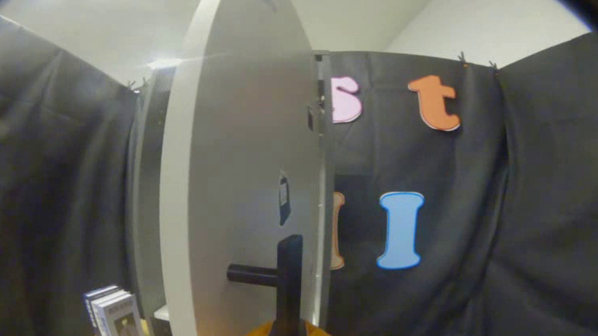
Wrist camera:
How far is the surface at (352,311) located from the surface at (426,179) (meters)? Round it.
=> ~0.62m.
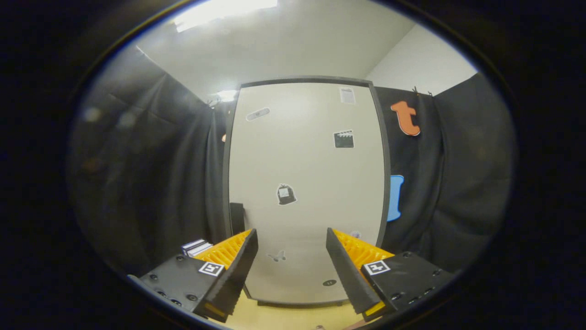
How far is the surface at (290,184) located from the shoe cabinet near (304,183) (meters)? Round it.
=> ~0.03m.
